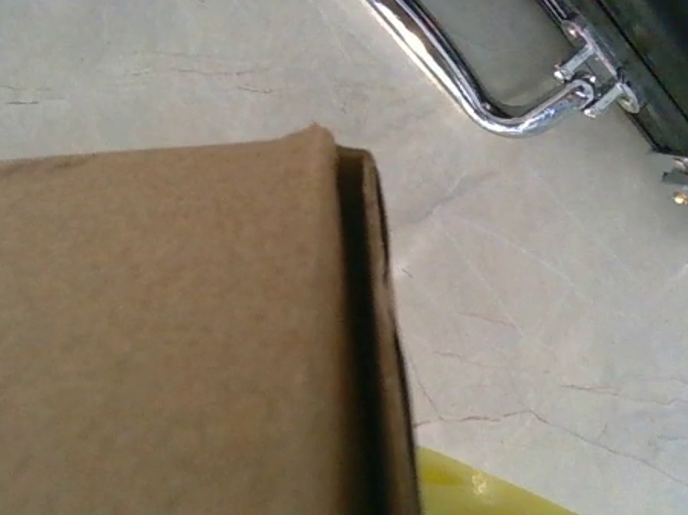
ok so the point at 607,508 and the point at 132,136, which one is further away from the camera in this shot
point at 607,508

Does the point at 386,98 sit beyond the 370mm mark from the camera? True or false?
false

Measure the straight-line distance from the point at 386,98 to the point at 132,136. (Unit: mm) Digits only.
84

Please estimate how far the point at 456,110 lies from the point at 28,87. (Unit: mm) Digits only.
138

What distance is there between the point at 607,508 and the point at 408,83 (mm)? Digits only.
192

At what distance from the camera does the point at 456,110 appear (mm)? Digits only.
202

